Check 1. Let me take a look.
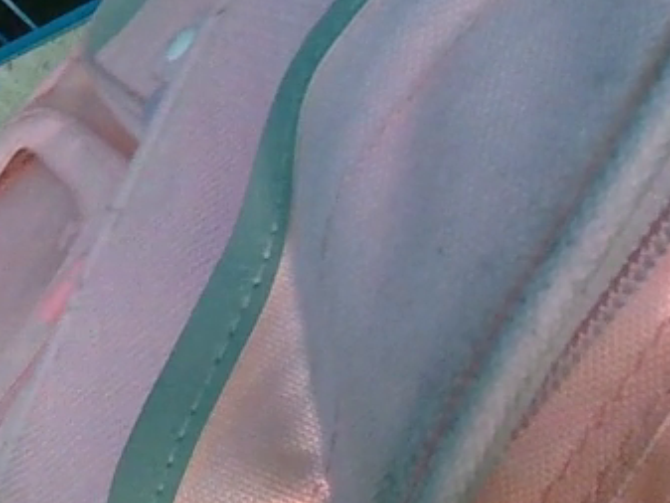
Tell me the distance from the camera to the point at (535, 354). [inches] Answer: 2.9 in.
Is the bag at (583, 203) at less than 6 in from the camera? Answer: Yes.
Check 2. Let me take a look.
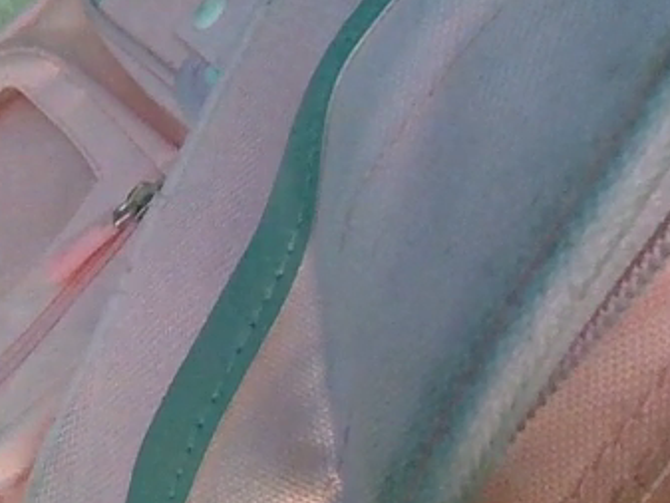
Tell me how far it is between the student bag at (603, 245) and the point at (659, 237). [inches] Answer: 0.2 in.
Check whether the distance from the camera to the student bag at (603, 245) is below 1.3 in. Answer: No.
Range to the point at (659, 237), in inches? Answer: 2.9 in.
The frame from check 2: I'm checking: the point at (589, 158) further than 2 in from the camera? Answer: Yes.
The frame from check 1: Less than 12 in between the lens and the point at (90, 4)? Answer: No.
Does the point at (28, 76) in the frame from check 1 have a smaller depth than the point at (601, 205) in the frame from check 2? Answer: No.
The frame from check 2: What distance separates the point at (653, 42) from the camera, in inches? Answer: 3.1 in.
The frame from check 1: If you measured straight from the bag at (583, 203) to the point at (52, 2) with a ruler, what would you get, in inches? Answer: 16.3 in.
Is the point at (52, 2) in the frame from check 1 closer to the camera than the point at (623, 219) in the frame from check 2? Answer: No.
